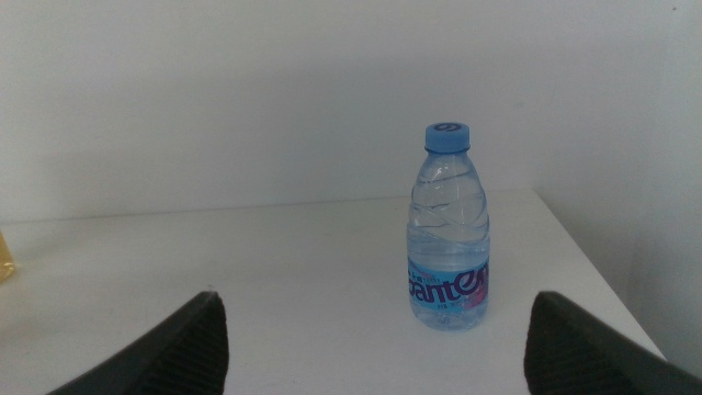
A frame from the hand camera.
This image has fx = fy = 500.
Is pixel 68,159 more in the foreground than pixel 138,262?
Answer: no
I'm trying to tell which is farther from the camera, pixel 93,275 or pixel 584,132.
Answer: pixel 584,132
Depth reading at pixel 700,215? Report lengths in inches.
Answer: 20.7
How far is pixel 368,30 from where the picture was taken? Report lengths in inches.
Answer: 22.6
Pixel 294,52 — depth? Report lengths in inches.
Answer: 23.1
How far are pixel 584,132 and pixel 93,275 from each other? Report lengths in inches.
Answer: 23.3
